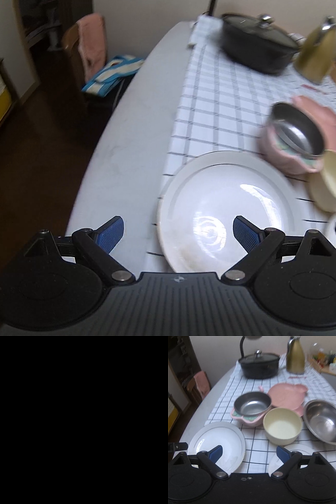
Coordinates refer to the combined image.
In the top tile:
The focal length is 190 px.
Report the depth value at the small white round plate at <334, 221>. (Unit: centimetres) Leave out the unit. 25.0
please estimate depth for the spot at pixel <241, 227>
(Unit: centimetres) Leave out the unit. 12.3
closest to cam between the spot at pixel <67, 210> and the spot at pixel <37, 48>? spot at pixel <67, 210>
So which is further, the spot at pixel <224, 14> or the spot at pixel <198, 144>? spot at pixel <224, 14>
